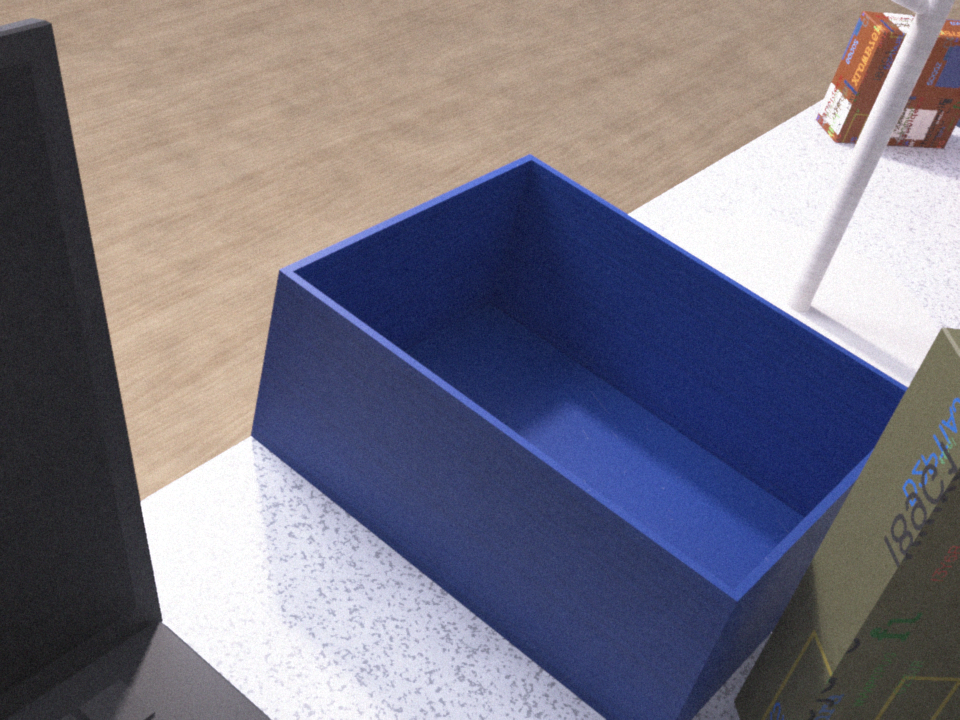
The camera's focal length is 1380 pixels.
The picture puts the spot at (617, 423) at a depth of 593 millimeters.
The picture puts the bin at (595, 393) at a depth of 605 millimeters.
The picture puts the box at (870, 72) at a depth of 829 millimeters.
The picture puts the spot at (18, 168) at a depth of 365 millimeters.
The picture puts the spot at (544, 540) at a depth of 458 millimeters.
